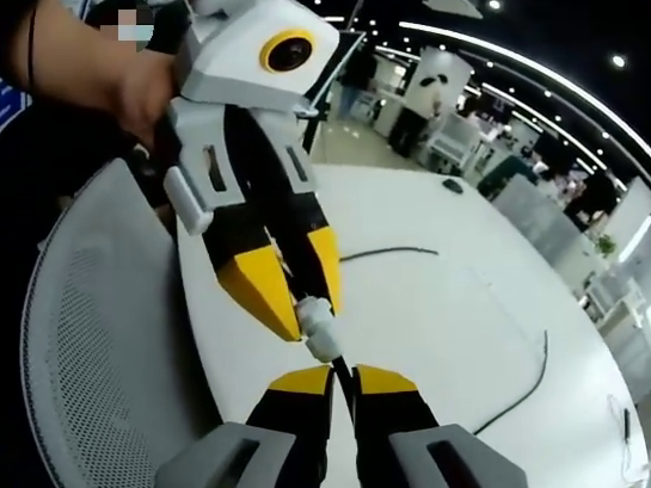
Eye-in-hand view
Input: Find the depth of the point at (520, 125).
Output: 12.7 ft
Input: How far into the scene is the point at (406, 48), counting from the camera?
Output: 13.9 ft
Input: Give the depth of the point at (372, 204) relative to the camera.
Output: 2.0 ft
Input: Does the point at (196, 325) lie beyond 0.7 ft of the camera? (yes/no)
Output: yes
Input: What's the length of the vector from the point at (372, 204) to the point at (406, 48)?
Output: 19.4 ft
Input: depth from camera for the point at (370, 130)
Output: 13.1 ft
